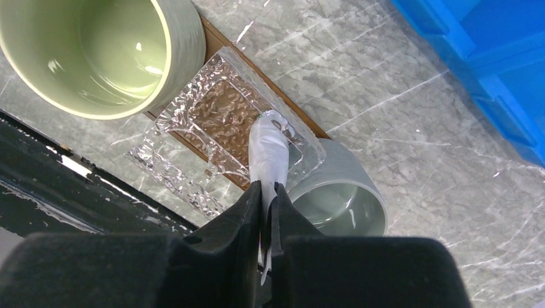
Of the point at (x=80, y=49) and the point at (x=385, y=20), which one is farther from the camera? Comparing the point at (x=385, y=20) with the point at (x=80, y=49), the object at greater depth is the point at (x=385, y=20).
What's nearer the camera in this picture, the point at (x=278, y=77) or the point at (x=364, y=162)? Comparing the point at (x=278, y=77) with the point at (x=364, y=162), the nearer to the camera is the point at (x=278, y=77).
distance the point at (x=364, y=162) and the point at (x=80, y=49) A string stretched from the point at (x=364, y=162) to the point at (x=80, y=49) would measure 28.8 centimeters.
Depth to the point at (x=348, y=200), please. The point at (x=348, y=200) is at a depth of 28.5 centimeters.
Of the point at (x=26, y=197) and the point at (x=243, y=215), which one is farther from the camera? Of the two, the point at (x=243, y=215) and the point at (x=26, y=197), the farther is the point at (x=26, y=197).
